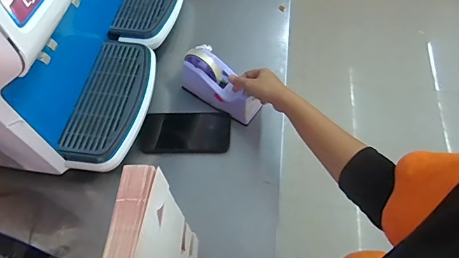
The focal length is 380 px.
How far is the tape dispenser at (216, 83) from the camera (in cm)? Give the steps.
Edge pixels: (185, 54), (248, 123)
True size across the view ~ 17.9 cm
Apparent size = sqrt((248 - 185)**2 + (123 - 54)**2) = 93 px
Depth = focal length * true size / apparent size = 380 * 17.9 / 93 = 73.1 cm
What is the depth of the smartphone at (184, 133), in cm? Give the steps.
Edge pixels: (139, 133), (230, 133)
True size across the view ~ 17.5 cm
Apparent size = 230 - 139 = 91 px
Depth = focal length * true size / apparent size = 380 * 17.5 / 91 = 73.1 cm
